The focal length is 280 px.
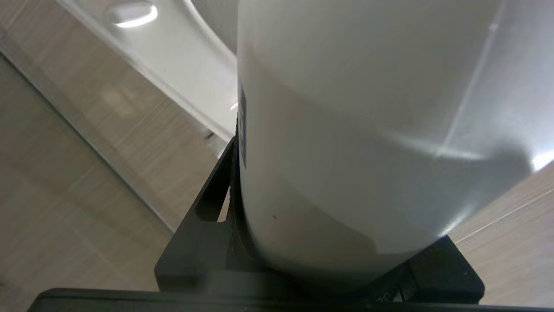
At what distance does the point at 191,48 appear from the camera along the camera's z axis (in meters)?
0.258

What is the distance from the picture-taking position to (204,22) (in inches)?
9.66

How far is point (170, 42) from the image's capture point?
0.256m
